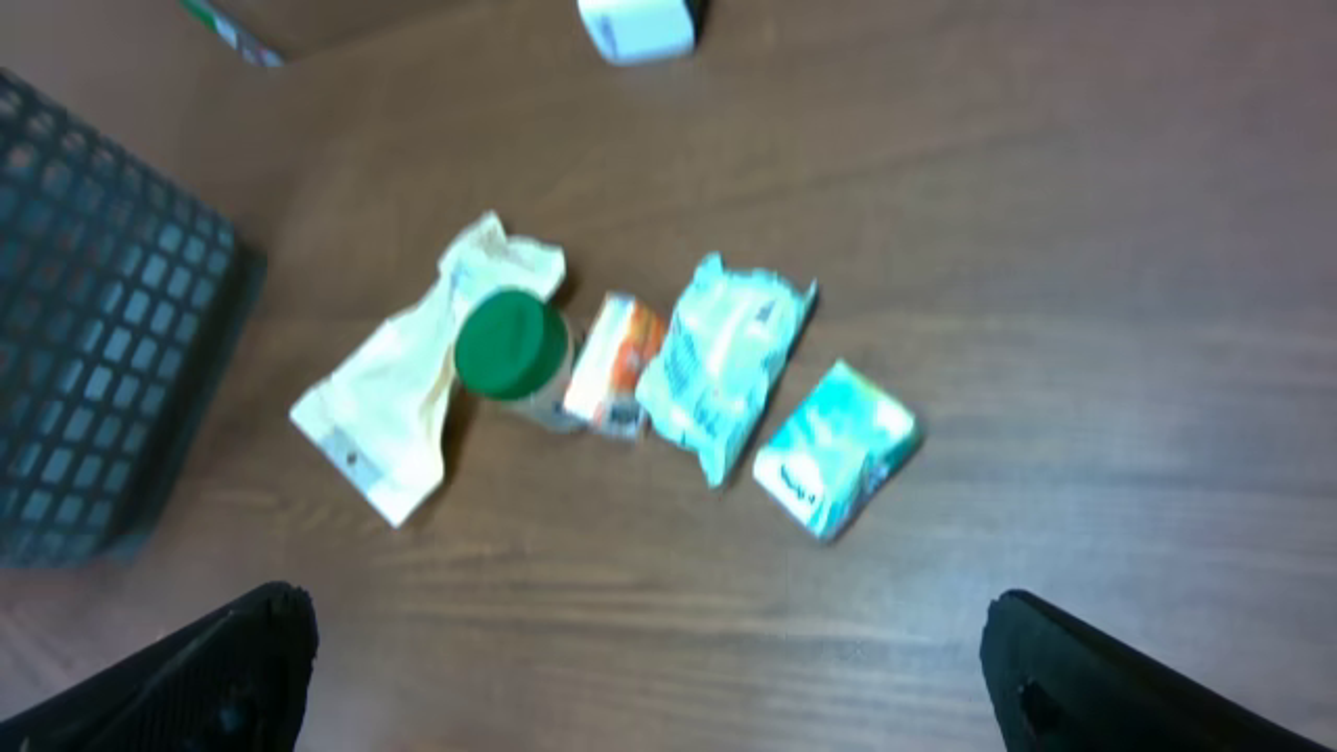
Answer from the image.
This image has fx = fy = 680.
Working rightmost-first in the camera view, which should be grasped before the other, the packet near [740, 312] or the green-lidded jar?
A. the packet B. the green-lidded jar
A

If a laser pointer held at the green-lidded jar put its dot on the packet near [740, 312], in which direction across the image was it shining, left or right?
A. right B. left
A

